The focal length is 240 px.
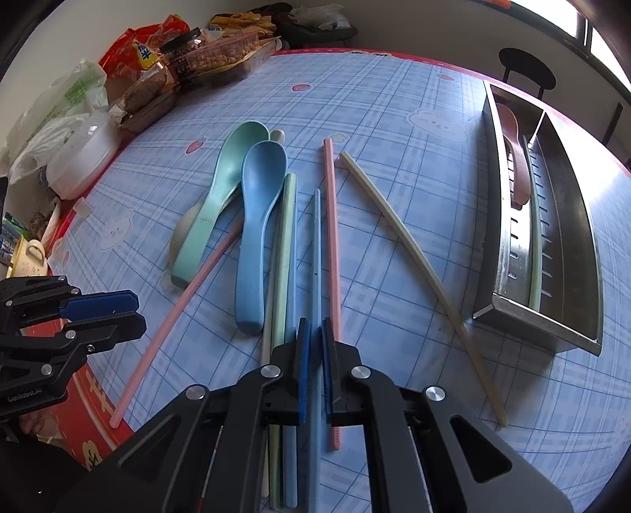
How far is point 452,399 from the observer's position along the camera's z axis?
0.202 ft

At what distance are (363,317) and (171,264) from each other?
0.144 m

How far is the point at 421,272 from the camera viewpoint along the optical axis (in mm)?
136

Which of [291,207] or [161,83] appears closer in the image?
[291,207]

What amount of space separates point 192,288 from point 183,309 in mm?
17

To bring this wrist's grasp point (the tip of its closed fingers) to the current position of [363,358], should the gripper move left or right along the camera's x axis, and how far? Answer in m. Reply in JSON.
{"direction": "right", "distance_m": 0.025}

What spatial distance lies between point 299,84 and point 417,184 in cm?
24.4

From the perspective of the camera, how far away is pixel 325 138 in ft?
0.655

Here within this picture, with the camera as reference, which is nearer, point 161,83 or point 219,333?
point 219,333

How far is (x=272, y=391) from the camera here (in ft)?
0.244

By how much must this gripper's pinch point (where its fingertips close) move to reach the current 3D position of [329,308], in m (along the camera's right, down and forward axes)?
(0.008, -0.010, 0.008)

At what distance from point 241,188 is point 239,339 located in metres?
0.111

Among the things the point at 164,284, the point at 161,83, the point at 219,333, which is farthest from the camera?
the point at 161,83

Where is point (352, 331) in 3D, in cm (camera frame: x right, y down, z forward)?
(2.1, 3.8, 12.9)

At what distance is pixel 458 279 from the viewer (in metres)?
0.130

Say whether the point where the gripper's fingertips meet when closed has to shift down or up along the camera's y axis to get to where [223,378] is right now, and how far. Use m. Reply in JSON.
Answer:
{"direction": "down", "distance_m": 0.034}

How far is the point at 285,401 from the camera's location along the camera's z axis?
0.071 metres

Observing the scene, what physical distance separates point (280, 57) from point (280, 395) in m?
0.567

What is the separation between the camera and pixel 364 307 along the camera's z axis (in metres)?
0.134

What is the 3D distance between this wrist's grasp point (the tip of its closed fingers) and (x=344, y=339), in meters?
0.017

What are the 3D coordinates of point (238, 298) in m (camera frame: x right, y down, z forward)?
(-0.042, 0.020, 0.130)

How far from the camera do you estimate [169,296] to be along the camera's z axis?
15.9 cm

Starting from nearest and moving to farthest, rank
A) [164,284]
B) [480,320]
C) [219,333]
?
1. [480,320]
2. [219,333]
3. [164,284]

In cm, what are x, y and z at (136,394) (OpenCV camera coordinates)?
(-13.5, 10.1, 12.7)

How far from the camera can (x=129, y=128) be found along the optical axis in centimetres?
30.4

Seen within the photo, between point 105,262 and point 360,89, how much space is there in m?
0.365
